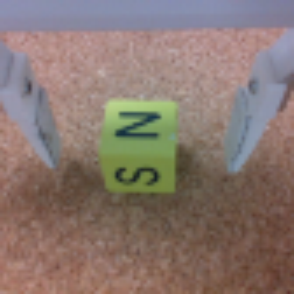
1. Guess how far the yellow block is from the lens.
Close to 162 millimeters.
2. How wide should I open the fingers to get around the yellow block?
Looks like 33 millimeters.
